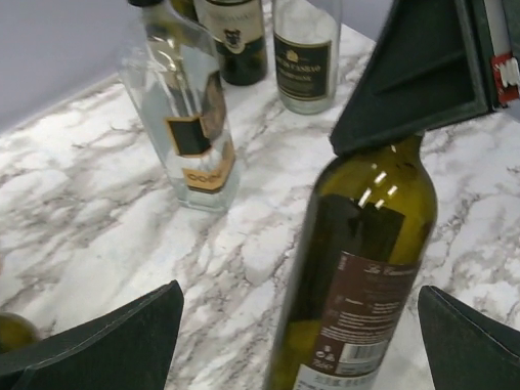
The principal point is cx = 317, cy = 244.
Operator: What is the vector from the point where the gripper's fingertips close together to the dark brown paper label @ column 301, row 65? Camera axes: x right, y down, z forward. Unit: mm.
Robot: [-13, -236, 335]
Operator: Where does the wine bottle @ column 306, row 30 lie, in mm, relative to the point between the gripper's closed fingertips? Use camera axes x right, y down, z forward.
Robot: [-6, -261, 301]
